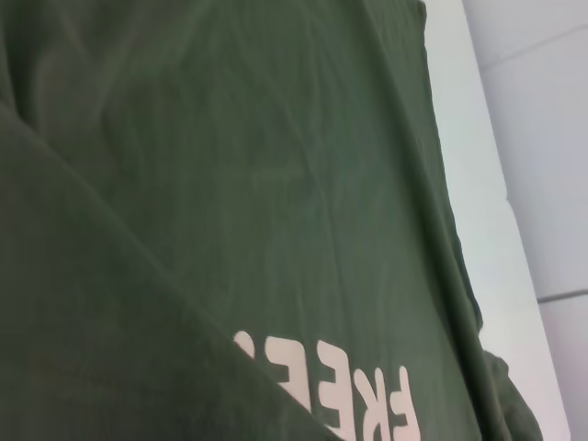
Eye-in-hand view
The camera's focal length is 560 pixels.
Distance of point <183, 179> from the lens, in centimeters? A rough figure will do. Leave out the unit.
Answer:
23
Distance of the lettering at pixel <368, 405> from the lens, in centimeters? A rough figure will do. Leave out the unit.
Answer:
30
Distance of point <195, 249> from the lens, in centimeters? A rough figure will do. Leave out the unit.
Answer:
22
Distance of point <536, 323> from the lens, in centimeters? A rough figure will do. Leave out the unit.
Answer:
71
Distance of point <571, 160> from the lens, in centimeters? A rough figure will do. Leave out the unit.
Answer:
79
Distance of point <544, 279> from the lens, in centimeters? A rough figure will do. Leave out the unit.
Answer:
78
